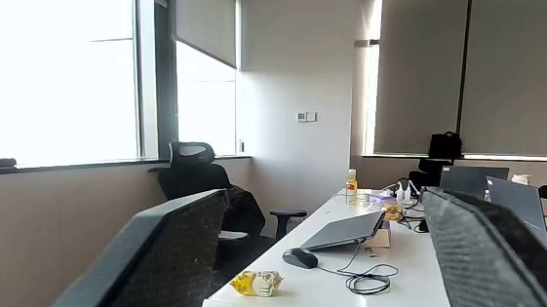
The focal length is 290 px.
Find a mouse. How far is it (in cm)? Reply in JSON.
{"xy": [298, 257], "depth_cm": 77.6}
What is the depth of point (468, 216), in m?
0.07
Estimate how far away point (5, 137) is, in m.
1.10
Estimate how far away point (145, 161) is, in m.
1.52
